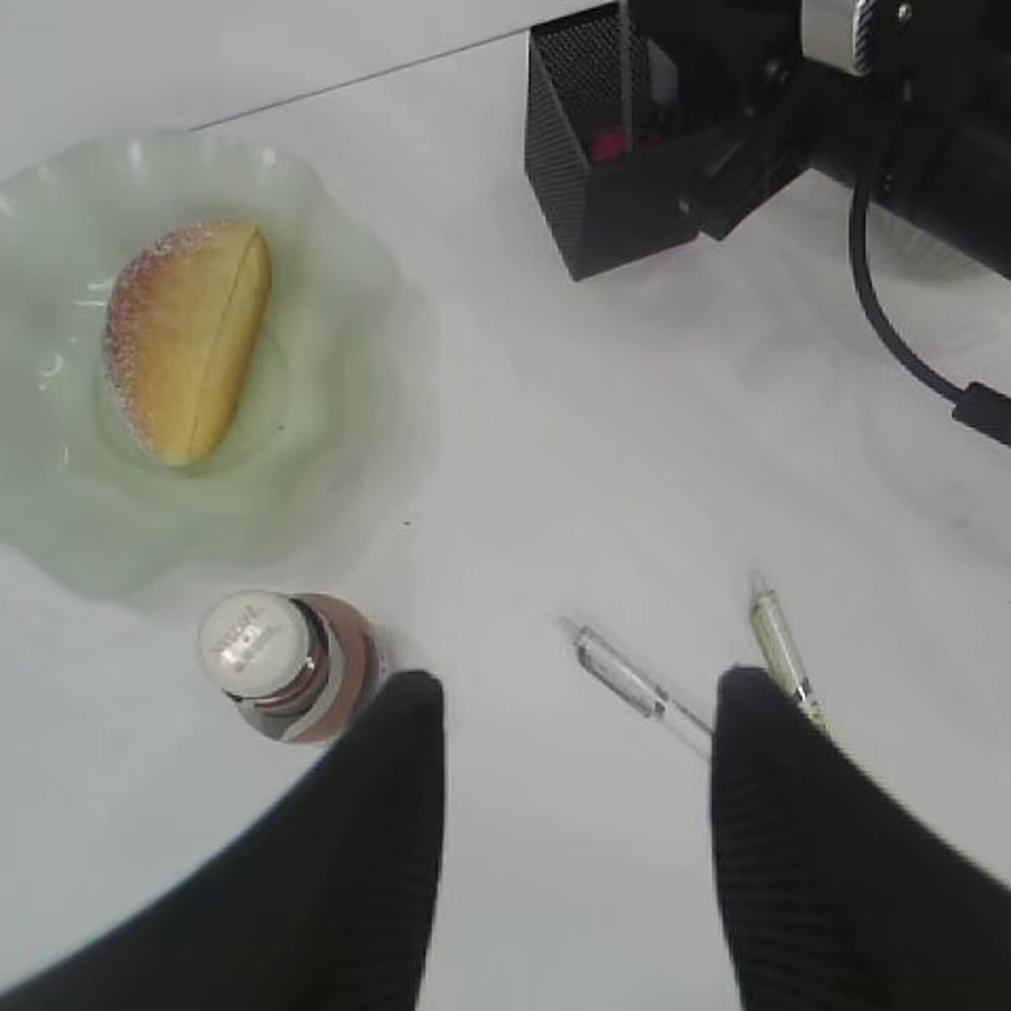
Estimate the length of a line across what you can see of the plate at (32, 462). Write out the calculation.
Actual size ≈ 21.5 cm
Edge pixels: (69, 583), (209, 135)
Size in pixels = √((209 - 69)² + (583 - 135)²) = 469 px
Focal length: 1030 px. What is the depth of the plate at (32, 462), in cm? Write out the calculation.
Depth = focal length × actual size / size in pixels = 1030 × 21.5 / 469 = 47.2 cm
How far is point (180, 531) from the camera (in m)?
0.47
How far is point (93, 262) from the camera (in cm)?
50.5
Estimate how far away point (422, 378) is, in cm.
51.9
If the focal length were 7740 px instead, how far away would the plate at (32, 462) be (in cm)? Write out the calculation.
Depth = focal length × actual size / size in pixels = 7740 × 21.5 / 469 = 354.8 cm
